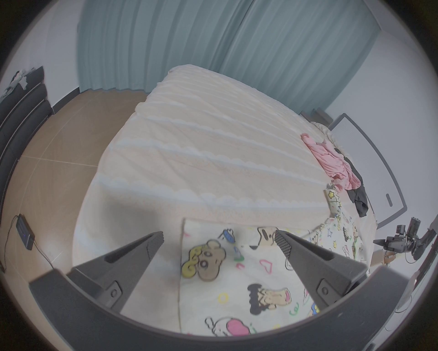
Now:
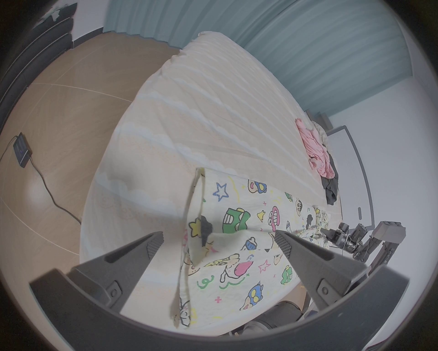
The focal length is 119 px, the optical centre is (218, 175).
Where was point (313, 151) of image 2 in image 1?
[333, 170]
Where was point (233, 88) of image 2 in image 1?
[213, 144]
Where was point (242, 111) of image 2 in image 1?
[236, 186]
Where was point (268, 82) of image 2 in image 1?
[256, 103]
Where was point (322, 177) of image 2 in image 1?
[348, 191]
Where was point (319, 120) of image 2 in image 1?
[317, 118]
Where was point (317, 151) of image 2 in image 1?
[337, 168]
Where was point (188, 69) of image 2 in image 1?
[134, 144]
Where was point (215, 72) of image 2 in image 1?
[181, 127]
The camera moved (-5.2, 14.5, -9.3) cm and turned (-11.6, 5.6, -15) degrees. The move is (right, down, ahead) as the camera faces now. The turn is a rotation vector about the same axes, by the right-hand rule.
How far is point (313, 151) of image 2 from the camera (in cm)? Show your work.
Same point in image 1: (333, 170)
Lens distortion: too large to triangulate
Depth by eye ≈ 51.4 cm
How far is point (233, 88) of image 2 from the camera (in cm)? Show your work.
Same point in image 1: (213, 144)
Lens distortion: too large to triangulate
Depth by eye ≈ 29.0 cm
